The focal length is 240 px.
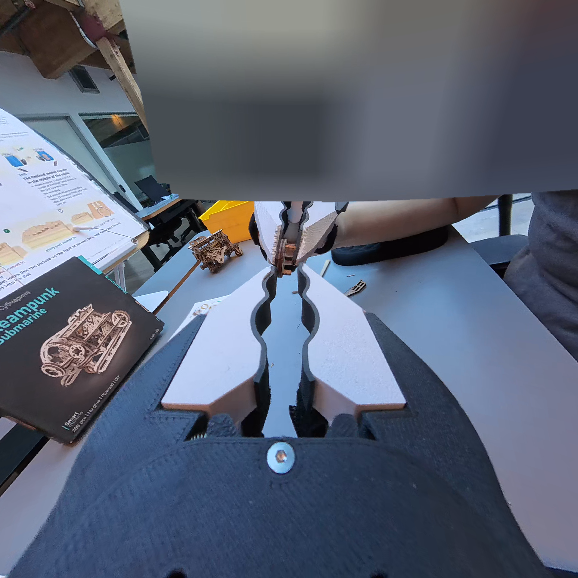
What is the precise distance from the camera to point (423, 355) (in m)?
0.240

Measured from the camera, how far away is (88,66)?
4.606 meters

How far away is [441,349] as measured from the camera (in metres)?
0.238

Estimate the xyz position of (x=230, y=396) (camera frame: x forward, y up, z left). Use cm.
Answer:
(6.6, -2.9, 1.6)

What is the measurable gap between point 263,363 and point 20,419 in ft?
1.204

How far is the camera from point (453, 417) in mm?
61

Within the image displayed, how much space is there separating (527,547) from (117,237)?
606 millimetres

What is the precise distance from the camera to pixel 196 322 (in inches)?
3.61

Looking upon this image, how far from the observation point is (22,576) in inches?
1.56

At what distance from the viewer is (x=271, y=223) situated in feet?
0.541

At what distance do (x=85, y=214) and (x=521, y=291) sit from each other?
2.315 ft

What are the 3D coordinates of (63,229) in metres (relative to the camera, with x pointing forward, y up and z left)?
(0.423, 0.104, 0.393)

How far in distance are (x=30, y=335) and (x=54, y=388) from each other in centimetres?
7.1

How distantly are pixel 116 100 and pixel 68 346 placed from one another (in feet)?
22.783

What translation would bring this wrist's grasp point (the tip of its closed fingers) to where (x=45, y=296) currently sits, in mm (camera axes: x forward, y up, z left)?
(168, -24, 322)

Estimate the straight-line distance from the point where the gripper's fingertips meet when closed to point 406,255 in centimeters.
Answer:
29.4

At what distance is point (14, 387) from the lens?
271 mm

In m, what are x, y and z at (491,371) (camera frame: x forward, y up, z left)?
(0.208, -0.070, -0.174)

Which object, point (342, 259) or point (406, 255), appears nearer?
point (406, 255)

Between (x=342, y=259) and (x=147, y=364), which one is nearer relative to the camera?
(x=147, y=364)

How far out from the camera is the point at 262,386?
75mm

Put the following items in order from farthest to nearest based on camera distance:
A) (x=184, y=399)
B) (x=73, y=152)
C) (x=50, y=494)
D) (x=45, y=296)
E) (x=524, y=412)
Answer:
(x=73, y=152), (x=45, y=296), (x=50, y=494), (x=524, y=412), (x=184, y=399)

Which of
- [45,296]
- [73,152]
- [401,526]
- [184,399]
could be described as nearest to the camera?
[401,526]

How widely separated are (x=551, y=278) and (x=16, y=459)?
0.681 meters

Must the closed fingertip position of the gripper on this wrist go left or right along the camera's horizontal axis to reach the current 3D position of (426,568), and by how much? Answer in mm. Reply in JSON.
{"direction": "right", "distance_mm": 22}

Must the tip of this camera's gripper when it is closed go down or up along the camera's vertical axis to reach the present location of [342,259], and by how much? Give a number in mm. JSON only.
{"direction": "up", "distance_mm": 37}

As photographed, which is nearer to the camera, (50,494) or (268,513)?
(268,513)
